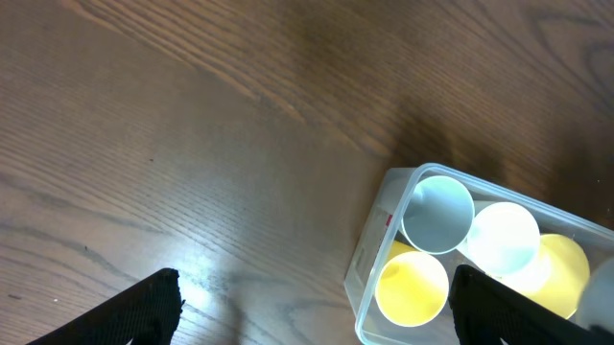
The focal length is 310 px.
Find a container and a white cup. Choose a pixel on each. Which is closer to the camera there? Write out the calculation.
Container: at (378, 331), depth ≈ 31.3 cm
White cup: at (437, 217), depth ≈ 35.2 cm
Comparison: 31.3 < 35.2
Answer: container
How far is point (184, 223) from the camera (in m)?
0.36
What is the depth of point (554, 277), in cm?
36.7
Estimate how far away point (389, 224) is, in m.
0.30
